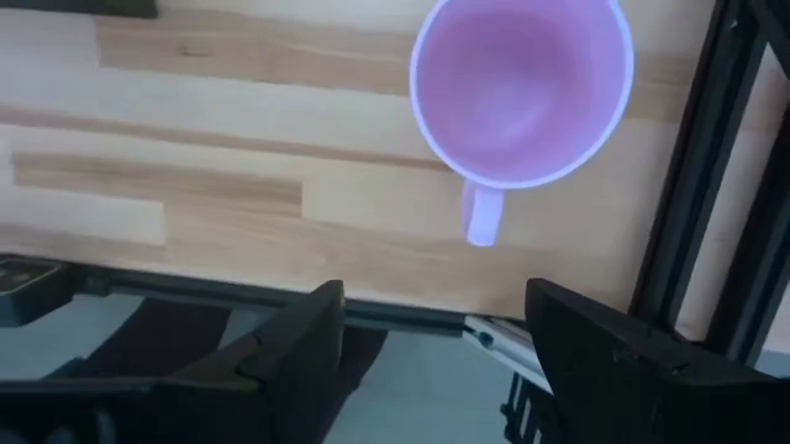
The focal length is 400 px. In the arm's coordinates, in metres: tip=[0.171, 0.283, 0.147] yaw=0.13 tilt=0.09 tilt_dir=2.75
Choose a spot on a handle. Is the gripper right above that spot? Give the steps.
Handle: at (484, 199)
Going straight down, the gripper lands at: (432, 176)
Offset right in the image ≈ 0.023 m
Offset up in the image ≈ 0.005 m (as if seen from straight overhead; perspective puts the point's pixel below the landing spot)
Image right, in the arm's axes = (cos(yaw), sin(yaw)) = (cos(0.13), sin(0.13)) = (0.992, 0.130)
Image up, in the arm's axes = (-sin(yaw), cos(yaw)) = (-0.130, 0.992)
Move = offset right · image right + offset up · image up = 0.023 · (0.992, 0.130) + 0.005 · (-0.130, 0.992) = (0.022, 0.008) m
Target = tip + move = (0.171, 0.283) + (0.022, 0.008) = (0.193, 0.291) m
Distance to move = √(0.022² + 0.008²) = 0.023 m
Lined up (within 0.02 m)? 0.023 ≥ 0.02, so no
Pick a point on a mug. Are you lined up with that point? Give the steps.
Mug: at (522, 67)
Going straight down, the gripper lands at: (432, 176)
Offset right in the image ≈ 0.051 m
Offset up in the image ≈ 0.067 m
Image right, in the arm's axes = (cos(yaw), sin(yaw)) = (cos(0.13), sin(0.13)) = (0.992, 0.130)
Image up, in the arm's axes = (-sin(yaw), cos(yaw)) = (-0.130, 0.992)
Move = offset right · image right + offset up · image up = 0.051 · (0.992, 0.130) + 0.067 · (-0.130, 0.992) = (0.042, 0.073) m
Target = tip + move = (0.171, 0.283) + (0.042, 0.073) = (0.213, 0.356) m
Distance to move = √(0.042² + 0.073²) = 0.084 m
Lined up (within 0.02 m)? 0.084 ≥ 0.02, so no
